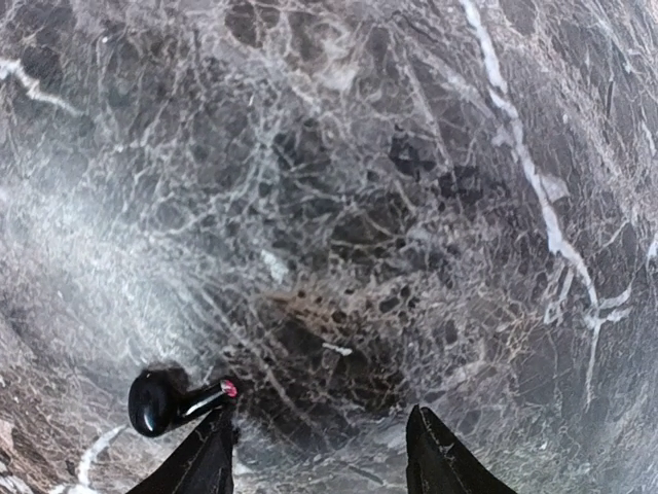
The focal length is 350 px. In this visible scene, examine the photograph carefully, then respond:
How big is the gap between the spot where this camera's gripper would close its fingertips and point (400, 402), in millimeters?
26

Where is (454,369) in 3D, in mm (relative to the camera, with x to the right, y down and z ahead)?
(43, 38, 101)

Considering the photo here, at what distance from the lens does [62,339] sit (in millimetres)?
86

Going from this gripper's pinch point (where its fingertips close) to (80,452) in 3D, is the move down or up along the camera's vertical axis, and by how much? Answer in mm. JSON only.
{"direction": "down", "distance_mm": 22}

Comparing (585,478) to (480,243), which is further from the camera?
(585,478)

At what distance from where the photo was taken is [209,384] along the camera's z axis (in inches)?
3.65

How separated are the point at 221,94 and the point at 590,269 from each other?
133 mm

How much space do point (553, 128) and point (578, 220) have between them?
0.03 metres

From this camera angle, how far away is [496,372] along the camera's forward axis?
10.3 cm

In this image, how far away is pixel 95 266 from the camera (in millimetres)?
84

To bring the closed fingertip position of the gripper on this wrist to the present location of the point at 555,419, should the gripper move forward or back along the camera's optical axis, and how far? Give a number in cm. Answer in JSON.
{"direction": "forward", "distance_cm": 1.9}

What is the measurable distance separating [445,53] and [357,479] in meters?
0.14

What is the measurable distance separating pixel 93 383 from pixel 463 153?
0.425 feet

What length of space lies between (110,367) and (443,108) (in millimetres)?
121

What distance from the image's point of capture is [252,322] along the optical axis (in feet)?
0.30

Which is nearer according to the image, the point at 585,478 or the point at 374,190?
the point at 374,190

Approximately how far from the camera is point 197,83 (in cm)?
7.9

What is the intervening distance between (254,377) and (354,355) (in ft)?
0.09

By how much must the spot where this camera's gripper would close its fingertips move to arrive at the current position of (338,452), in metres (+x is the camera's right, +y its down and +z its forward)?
(0.006, 0.014, 0.008)

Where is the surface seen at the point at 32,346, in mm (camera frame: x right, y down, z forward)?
(-92, 32, 85)

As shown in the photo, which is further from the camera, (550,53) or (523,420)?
(523,420)

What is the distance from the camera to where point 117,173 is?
0.08 m

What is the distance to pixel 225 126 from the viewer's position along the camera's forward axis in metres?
0.08

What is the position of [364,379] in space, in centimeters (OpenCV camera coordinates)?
(1.3, 3.8, 9.8)

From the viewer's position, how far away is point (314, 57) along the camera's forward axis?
0.267ft
